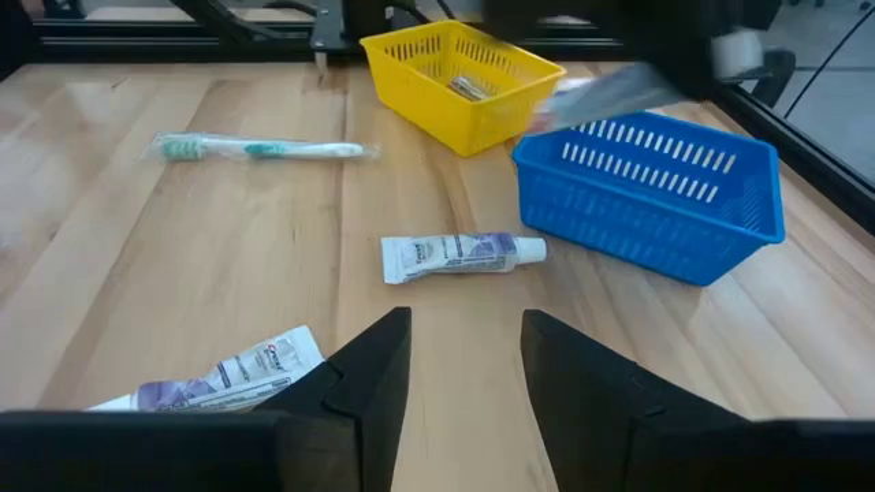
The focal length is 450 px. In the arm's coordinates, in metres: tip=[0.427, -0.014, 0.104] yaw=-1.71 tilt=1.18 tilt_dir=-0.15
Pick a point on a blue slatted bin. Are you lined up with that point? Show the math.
Blue slatted bin: at (606, 190)
Going straight down, the gripper lands at: (448, 489)
Error right in the picture ≈ 0.090 m
Error up in the picture ≈ 0.144 m
Picture right, in the arm's axes = (cos(yaw), sin(yaw)) = (cos(-1.71), sin(-1.71)) = (-0.139, -0.990)
Picture up, in the arm's axes = (-sin(yaw), cos(yaw)) = (0.990, -0.139)
Move = error right × picture right + error up × picture up = 0.090 × (-0.139, -0.990) + 0.144 × (0.990, -0.139) = (0.130, -0.109) m
New position = tip + move = (0.427, -0.014) + (0.130, -0.109) = (0.557, -0.123) m
Distance to move = √(0.130² + (-0.109)²) = 0.170 m
Lined up (within 0.02 m)? 0.170 ≥ 0.02, so no
